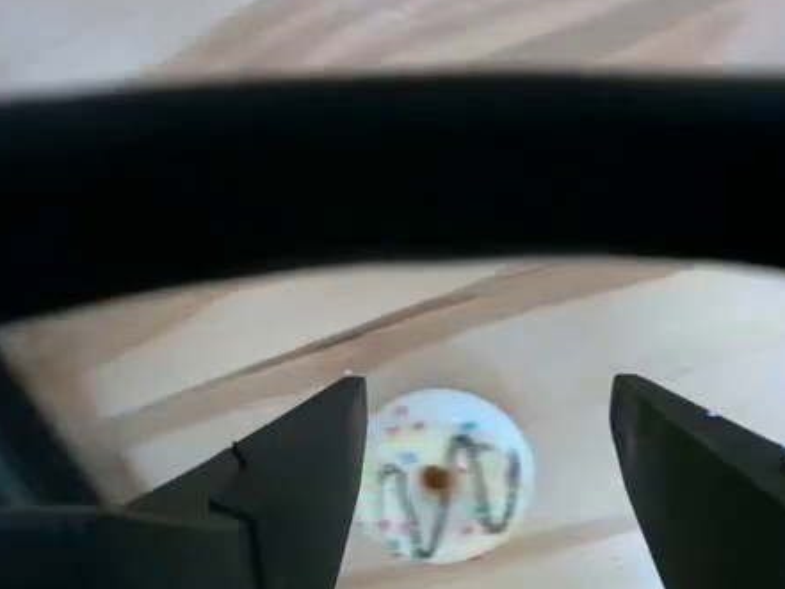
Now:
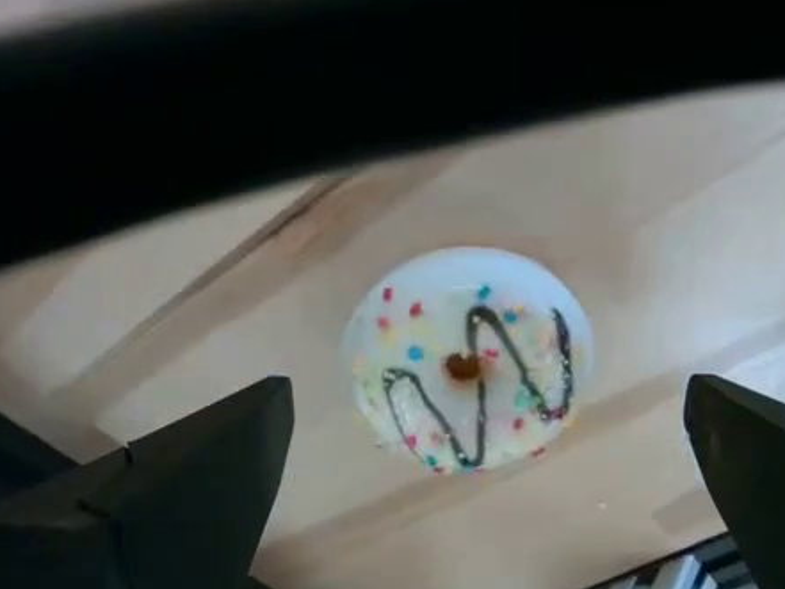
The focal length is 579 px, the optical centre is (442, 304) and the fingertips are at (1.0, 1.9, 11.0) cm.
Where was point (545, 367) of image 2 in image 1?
[497, 489]
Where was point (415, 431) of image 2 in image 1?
[390, 518]
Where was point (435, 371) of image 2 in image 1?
[417, 475]
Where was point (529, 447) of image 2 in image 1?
[470, 552]
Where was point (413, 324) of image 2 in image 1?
[412, 436]
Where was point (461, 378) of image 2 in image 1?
[432, 487]
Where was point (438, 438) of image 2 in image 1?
[405, 528]
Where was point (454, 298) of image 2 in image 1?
[447, 424]
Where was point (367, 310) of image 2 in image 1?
[382, 418]
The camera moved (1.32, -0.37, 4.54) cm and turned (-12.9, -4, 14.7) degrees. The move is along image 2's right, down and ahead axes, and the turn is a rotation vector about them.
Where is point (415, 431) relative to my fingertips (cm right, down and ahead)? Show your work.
Same point in image 1: (390, 518)
Lens distortion: small
Corrected for the turn = (390, 518) rotated by (12.9, 4, -14.7) degrees = (469, 381)
Disparity in x = 469 − 415 = 54 px
Pixels from centre = 469 − 442 = 27 px
Depth = (focal length × move right − pixels from centre × move ahead) ÷ disparity = (579 × 1.32 − 27 × 4.54) ÷ 54 = (764.28 − 122.58) ÷ 54 = 641.7 ÷ 54 = 11.9 cm
Right of the camera = (x − centre x) × depth ÷ focal length = (415 − 442) × 11.9 ÷ 579 = -0.6 cm
Down from the camera = (y − centre y) × depth ÷ focal length = (431 − 304) × 11.9 ÷ 579 = 2.6 cm
Offset = (right, down, depth) − fingertips = (-0.6, 2.6, 11.9) − (1.0, 1.9, 11.0) = (-1.6, 0.7, 0.9) cm
Would the fingertips close on that exact spot? maybe
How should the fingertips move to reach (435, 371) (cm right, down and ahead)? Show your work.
Same point in image 1: (417, 475)
Lens distortion: small
Corrected for the turn = (417, 475) rotated by (12.9, 4, -14.7) degrees = (484, 337)
Disparity in x = 484 − 435 = 49 px
Pixels from centre = 484 − 442 = 42 px
Depth = (focal length × move right − pixels from centre × move ahead) ÷ disparity = (579 × 1.32 − 42 × 4.54) ÷ 49 = (764.28 − 190.68) ÷ 49 = 573.6 ÷ 49 = 11.7 cm
Right of the camera = (x − centre x) × depth ÷ focal length = (435 − 442) × 11.7 ÷ 579 = -0.1 cm
Down from the camera = (y − centre y) × depth ÷ focal length = (371 − 304) × 11.7 ÷ 579 = 1.4 cm
Offset = (right, down, depth) − fingertips = (-0.1, 1.4, 11.7) − (1.0, 1.9, 11.0) = (-1.1, -0.5, 0.7) cm
Would the fingertips close on that exact spot? maybe
